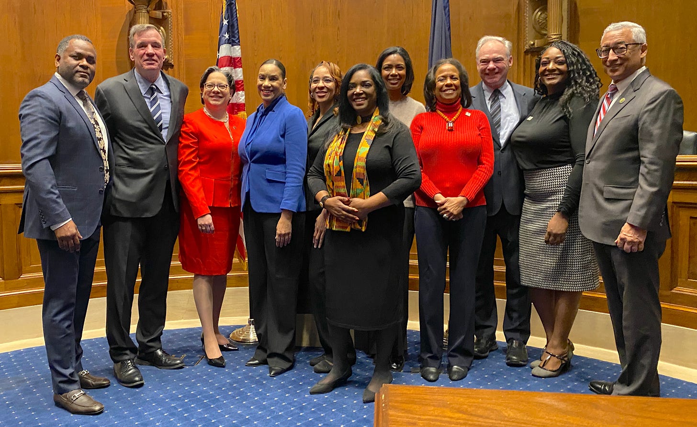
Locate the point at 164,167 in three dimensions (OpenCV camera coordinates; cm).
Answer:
(-97, -24, 304)

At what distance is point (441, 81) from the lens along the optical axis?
301cm

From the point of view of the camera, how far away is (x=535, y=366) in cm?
315

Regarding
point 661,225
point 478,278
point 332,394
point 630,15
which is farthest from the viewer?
point 630,15

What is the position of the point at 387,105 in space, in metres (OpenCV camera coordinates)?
(0.19, -0.52, 2.75)

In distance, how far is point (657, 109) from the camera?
2299 mm

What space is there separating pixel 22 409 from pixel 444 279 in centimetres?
209

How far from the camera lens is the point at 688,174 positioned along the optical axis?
3182mm

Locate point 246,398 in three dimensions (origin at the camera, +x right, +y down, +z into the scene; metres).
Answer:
(-0.49, 0.88, 2.75)

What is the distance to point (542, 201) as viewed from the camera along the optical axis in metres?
3.06

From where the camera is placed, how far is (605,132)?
2479mm

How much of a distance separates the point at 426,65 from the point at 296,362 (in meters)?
2.59

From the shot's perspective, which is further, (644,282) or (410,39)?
(410,39)

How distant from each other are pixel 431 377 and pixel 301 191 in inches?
46.1

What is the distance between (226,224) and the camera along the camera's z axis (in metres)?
3.29

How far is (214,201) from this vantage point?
3205 millimetres

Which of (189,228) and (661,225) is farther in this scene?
(189,228)

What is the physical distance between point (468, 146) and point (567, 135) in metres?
0.52

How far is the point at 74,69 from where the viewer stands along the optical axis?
2.63m

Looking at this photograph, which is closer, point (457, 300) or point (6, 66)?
point (457, 300)

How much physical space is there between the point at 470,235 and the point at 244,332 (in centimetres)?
170

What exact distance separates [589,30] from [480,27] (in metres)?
0.78

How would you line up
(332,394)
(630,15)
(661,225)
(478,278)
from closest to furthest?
(661,225)
(332,394)
(478,278)
(630,15)
